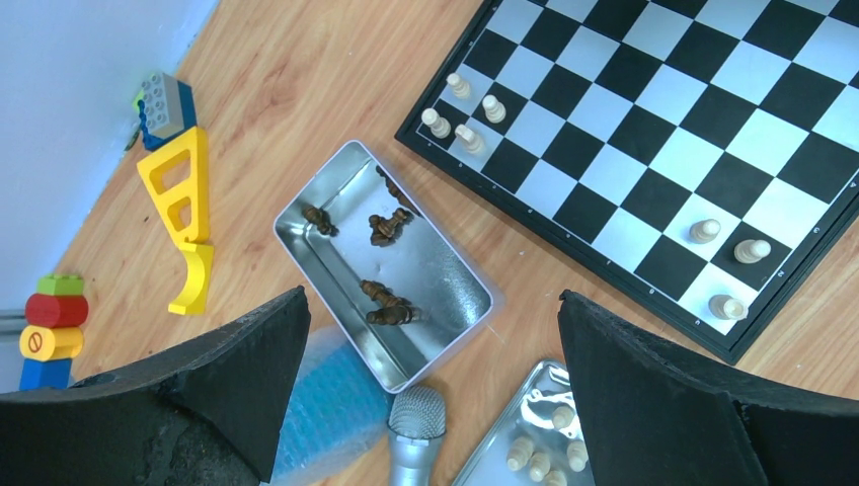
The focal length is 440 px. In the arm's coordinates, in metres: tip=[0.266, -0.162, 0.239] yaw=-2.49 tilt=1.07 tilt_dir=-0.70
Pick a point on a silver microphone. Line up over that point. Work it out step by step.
Silver microphone: at (415, 422)
Spot straight below the gripper: (535, 305)
Gap right in the picture ≈ -0.088 m
Gap up in the picture ≈ -0.092 m
Picture right, in the arm's axes = (cos(yaw), sin(yaw)) = (cos(-2.49), sin(-2.49)) = (-0.795, -0.606)
Picture up, in the arm's axes = (-sin(yaw), cos(yaw)) = (0.606, -0.795)
Move = gap right × picture right + gap up × picture up = -0.088 × (-0.795, -0.606) + (-0.092) × (0.606, -0.795) = (0.014, 0.126) m
Goal = tip + move = (0.266, -0.162) + (0.014, 0.126) = (0.280, -0.036) m
Length of the move = √(0.014² + 0.126²) = 0.127 m
Lined up to begin with (within 0.02 m)? 0.127 ≥ 0.02, so no
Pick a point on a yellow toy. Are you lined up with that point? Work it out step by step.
Yellow toy: at (188, 304)
Spot straight below the gripper: (535, 305)
Gap right in the picture ≈ -0.356 m
Gap up in the picture ≈ -0.002 m
Picture right, in the arm's axes = (cos(yaw), sin(yaw)) = (cos(-2.49), sin(-2.49)) = (-0.795, -0.606)
Picture up, in the arm's axes = (-sin(yaw), cos(yaw)) = (0.606, -0.795)
Move = gap right × picture right + gap up × picture up = -0.356 × (-0.795, -0.606) + (-0.002) × (0.606, -0.795) = (0.282, 0.217) m
Goal = tip + move = (0.266, -0.162) + (0.282, 0.217) = (0.548, 0.055) m
Length of the move = √(0.282² + 0.217²) = 0.356 m
Lined up (within 0.02 m)? 0.356 ≥ 0.02, so no
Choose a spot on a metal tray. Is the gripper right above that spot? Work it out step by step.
Metal tray: at (418, 265)
Spot straight below the gripper: (535, 305)
Gap right in the picture ≈ -0.102 m
Gap up in the picture ≈ 0.035 m
Picture right, in the arm's axes = (cos(yaw), sin(yaw)) = (cos(-2.49), sin(-2.49)) = (-0.795, -0.606)
Picture up, in the arm's axes = (-sin(yaw), cos(yaw)) = (0.606, -0.795)
Move = gap right × picture right + gap up × picture up = -0.102 × (-0.795, -0.606) + 0.035 × (0.606, -0.795) = (0.102, 0.034) m
Goal = tip + move = (0.266, -0.162) + (0.102, 0.034) = (0.368, -0.128) m
Length of the move = √(0.102² + 0.034²) = 0.108 m
Lined up (within 0.02 m)? 0.108 ≥ 0.02, so no
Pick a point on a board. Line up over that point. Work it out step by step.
Board: at (681, 122)
Spot straight below the gripper: (535, 305)
Gap right in the picture ≈ 0.111 m
Gap up in the picture ≈ 0.133 m
Picture right, in the arm's axes = (cos(yaw), sin(yaw)) = (cos(-2.49), sin(-2.49)) = (-0.795, -0.606)
Picture up, in the arm's axes = (-sin(yaw), cos(yaw)) = (0.606, -0.795)
Move = gap right × picture right + gap up × picture up = 0.111 × (-0.795, -0.606) + 0.133 × (0.606, -0.795) = (-0.008, -0.173) m
Goal = tip + move = (0.266, -0.162) + (-0.008, -0.173) = (0.258, -0.335) m
Length of the move = √((-0.008)² + (-0.173)²) = 0.173 m
Lined up to begin with (within 0.02 m)? 0.173 ≥ 0.02, so no
